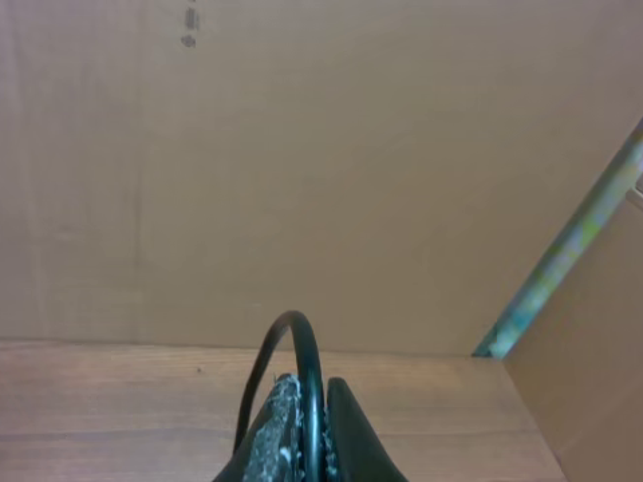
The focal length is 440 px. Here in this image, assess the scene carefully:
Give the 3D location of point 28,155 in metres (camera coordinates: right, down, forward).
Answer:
(-0.370, -0.107, 0.543)

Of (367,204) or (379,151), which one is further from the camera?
(367,204)

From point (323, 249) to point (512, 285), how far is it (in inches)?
14.91

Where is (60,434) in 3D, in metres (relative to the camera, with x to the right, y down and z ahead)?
(-0.370, 0.275, 0.612)

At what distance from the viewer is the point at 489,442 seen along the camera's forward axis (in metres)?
0.758

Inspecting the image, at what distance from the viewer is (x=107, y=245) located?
2.088 ft

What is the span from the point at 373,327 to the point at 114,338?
462 millimetres

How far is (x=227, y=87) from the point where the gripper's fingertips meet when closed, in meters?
0.500

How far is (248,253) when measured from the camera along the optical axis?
2.236 ft

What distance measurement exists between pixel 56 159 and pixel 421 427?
0.695m

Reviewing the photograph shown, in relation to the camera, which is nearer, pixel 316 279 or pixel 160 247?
pixel 160 247

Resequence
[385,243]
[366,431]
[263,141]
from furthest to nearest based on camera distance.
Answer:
[385,243]
[263,141]
[366,431]

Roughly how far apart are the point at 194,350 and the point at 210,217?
0.279 m

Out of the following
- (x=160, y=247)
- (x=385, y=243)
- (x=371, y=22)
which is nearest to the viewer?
(x=371, y=22)

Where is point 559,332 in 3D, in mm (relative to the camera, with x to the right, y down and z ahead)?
(440, 170, 800)

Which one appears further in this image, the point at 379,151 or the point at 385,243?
the point at 385,243

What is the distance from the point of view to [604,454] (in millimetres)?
687

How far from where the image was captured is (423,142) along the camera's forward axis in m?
0.606

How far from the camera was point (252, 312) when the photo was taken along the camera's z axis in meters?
0.758

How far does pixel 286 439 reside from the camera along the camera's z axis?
66 millimetres

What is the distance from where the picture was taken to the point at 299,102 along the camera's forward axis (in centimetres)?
55.1

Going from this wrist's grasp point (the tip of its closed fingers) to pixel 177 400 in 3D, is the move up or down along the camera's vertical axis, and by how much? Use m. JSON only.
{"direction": "down", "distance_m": 0.221}

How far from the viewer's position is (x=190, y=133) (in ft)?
1.821

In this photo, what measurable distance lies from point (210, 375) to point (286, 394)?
0.714m

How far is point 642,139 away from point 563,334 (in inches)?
13.95

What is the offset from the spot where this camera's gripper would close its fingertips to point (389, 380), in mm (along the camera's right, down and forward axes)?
(127, 229, 722)

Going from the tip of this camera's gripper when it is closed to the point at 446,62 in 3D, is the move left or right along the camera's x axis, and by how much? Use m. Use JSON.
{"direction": "right", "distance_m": 0.158}
